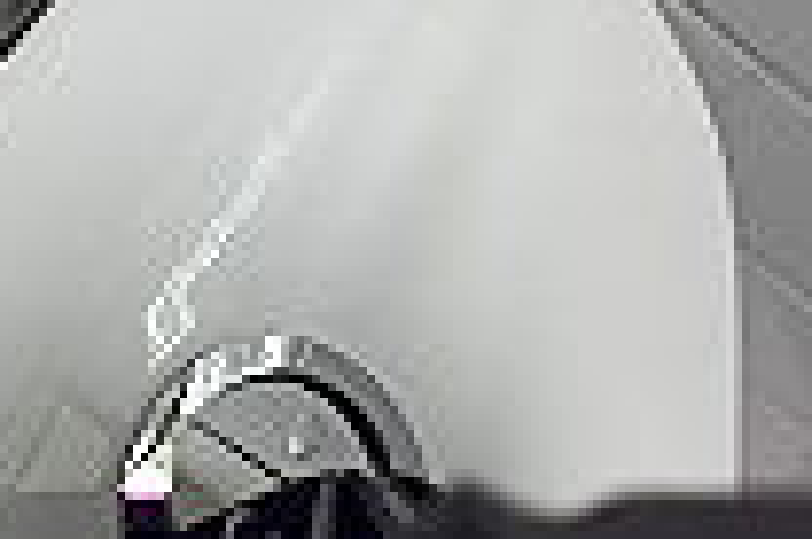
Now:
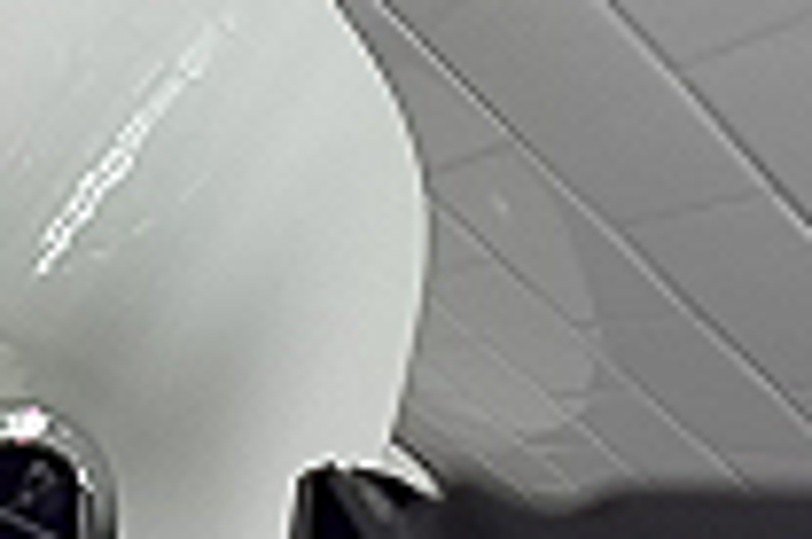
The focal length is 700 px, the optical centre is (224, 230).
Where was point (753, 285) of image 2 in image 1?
out of view
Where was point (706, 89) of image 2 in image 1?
out of view
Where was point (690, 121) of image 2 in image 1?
out of view
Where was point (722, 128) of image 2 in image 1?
out of view
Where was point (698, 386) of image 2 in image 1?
out of view
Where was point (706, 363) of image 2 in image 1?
out of view
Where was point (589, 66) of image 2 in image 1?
out of view
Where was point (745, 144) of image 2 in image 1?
out of view
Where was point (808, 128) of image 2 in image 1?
out of view
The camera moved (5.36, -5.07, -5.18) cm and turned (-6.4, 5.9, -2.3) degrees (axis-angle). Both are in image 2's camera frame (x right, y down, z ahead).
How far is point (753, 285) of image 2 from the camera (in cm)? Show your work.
In image 1: out of view, so can't triangulate
Depth by eye ≈ 37.0 cm
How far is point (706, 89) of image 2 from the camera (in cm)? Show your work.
In image 1: out of view, so can't triangulate
Depth by eye ≈ 31.1 cm
